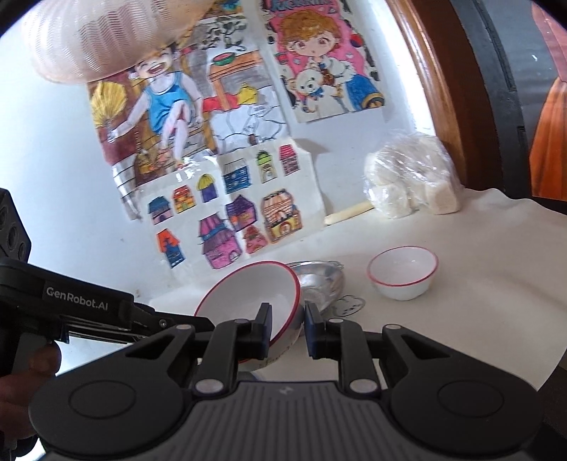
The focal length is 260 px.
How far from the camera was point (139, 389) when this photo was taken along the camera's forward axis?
4.8 centimetres

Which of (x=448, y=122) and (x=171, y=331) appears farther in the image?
(x=448, y=122)

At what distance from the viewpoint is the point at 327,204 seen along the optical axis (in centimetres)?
58.7

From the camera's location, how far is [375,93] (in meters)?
0.55

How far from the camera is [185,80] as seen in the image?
0.42 m

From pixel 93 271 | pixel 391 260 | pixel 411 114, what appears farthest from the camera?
pixel 411 114

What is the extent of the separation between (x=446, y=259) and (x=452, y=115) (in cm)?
40.4

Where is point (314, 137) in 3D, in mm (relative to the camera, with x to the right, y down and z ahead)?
(59, -237, 537)

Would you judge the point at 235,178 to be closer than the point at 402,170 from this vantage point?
No

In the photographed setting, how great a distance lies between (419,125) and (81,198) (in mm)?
839

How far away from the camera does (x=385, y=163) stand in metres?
0.47

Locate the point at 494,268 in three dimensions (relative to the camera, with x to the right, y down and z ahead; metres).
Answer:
(0.268, 0.029, 0.259)

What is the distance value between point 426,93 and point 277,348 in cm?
67.9

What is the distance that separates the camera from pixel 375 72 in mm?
533

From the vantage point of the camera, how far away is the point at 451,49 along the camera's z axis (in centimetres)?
42.7

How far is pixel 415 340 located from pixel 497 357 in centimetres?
17.6

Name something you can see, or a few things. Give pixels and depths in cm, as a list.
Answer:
- smaller white bowl (401, 271): 31.7 cm

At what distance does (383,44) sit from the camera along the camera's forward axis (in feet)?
1.70
